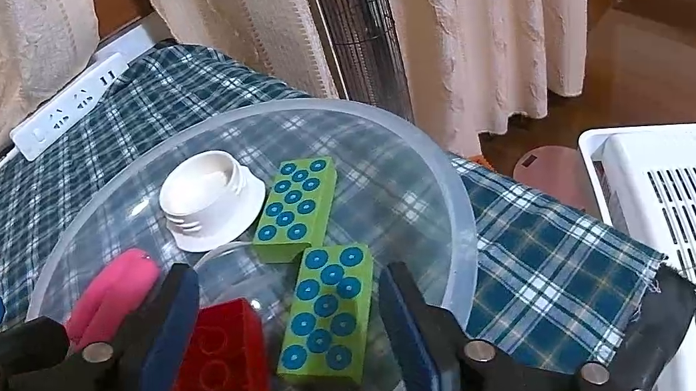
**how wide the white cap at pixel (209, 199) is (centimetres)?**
5.6

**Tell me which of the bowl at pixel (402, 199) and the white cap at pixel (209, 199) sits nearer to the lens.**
bowl

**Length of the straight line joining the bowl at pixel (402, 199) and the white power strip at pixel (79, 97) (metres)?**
0.444

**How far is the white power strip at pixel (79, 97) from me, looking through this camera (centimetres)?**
47.8

